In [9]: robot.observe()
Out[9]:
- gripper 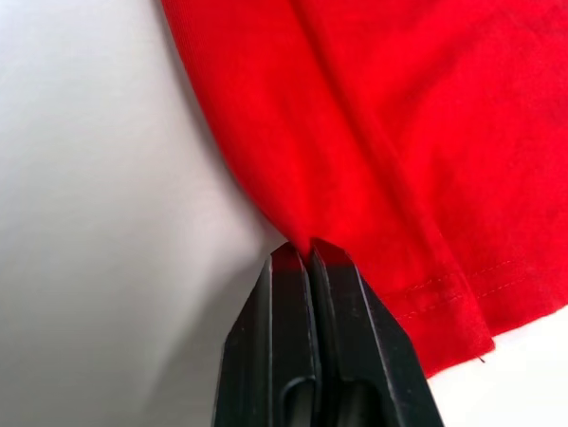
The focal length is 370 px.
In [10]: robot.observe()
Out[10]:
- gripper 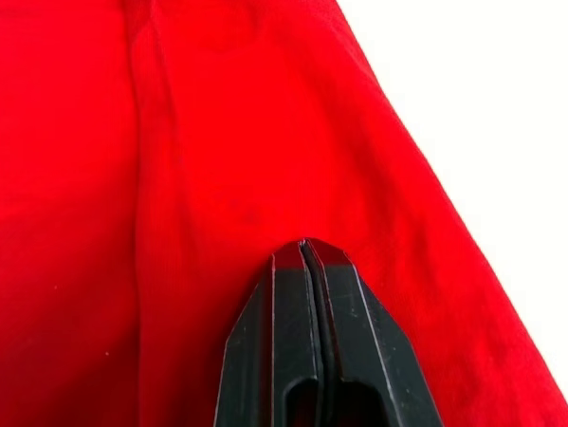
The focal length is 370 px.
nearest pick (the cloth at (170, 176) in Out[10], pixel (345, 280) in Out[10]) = pixel (345, 280) in Out[10]
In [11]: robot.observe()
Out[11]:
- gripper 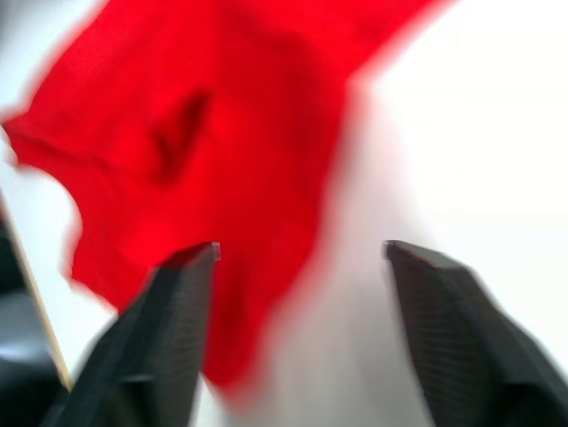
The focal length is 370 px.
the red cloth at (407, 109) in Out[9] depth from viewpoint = 11.5 cm
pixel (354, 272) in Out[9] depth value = 7.4 cm
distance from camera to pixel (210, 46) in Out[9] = 10.1 cm
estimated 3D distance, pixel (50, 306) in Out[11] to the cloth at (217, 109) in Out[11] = 12.2 cm
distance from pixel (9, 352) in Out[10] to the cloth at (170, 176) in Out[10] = 5.3 cm
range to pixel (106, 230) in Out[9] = 9.0 cm
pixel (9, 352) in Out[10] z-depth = 7.9 cm
